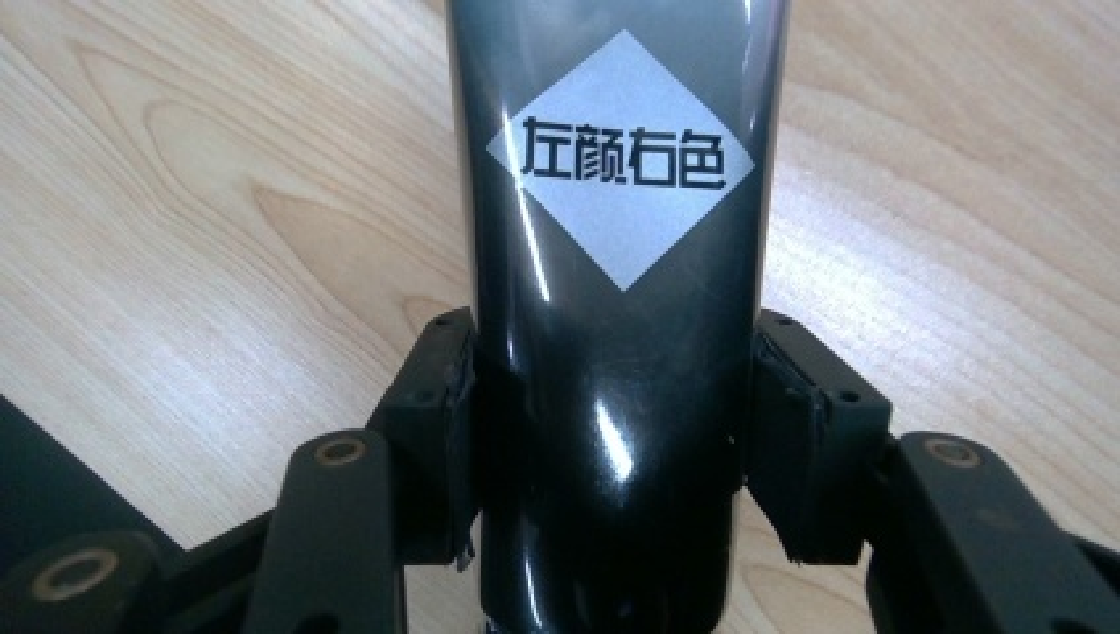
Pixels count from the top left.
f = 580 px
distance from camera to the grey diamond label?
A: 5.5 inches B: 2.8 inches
B
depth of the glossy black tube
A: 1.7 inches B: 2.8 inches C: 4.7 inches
B
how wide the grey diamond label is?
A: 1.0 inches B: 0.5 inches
A
